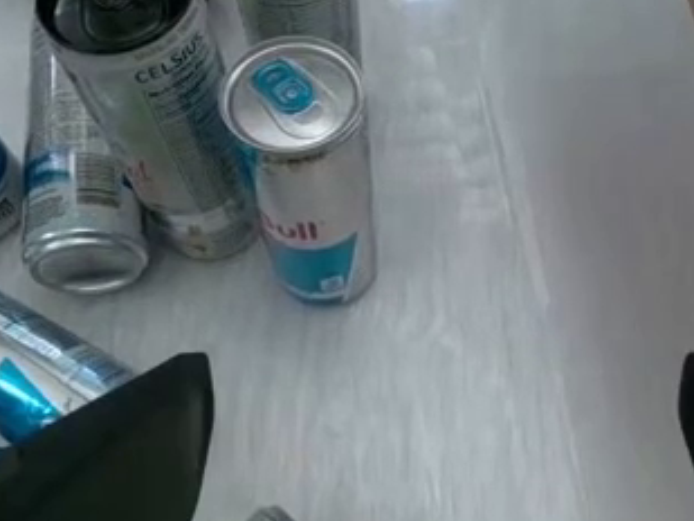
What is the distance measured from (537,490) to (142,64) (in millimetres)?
240

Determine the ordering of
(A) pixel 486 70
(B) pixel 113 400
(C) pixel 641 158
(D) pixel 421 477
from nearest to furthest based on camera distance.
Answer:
(B) pixel 113 400
(D) pixel 421 477
(C) pixel 641 158
(A) pixel 486 70

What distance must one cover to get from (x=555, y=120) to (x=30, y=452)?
0.38 m

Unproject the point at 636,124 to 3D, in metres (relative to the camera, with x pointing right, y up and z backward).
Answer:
(0.164, 0.077, -0.405)

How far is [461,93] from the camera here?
0.42m

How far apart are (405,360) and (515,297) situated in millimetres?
65

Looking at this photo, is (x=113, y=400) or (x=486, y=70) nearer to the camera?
(x=113, y=400)

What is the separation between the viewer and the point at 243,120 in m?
0.26

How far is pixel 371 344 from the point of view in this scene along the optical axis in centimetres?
35.6

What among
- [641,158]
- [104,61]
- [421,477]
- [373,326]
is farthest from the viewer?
[641,158]

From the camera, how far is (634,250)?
0.37 metres

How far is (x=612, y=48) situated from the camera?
0.43 m

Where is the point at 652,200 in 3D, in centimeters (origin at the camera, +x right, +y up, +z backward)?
(16.4, 3.2, -38.3)

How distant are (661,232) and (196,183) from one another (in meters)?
0.24

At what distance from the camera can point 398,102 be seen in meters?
0.42

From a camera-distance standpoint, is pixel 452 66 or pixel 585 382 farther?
pixel 452 66

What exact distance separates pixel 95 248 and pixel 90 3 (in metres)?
0.12

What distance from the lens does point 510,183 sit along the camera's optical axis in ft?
1.29

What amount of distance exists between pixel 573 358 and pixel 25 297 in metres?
0.28

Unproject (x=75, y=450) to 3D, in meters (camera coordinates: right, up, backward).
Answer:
(-0.027, -0.019, -0.074)

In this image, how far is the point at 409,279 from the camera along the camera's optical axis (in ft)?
1.22

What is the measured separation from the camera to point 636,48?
1.407 feet

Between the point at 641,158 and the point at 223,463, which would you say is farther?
the point at 641,158
